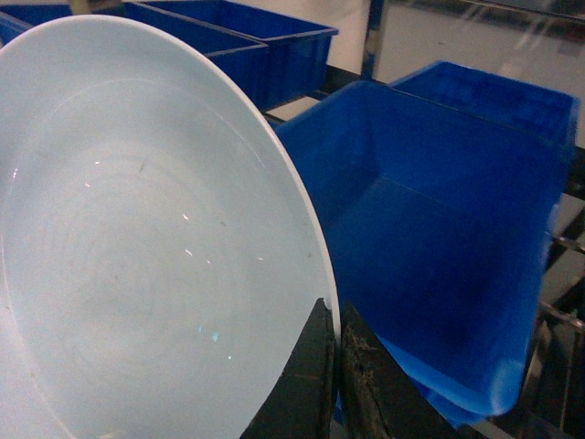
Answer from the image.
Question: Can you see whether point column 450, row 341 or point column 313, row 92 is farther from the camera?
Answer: Point column 313, row 92

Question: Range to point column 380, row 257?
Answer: 0.553 metres

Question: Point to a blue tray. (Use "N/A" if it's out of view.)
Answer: column 420, row 238

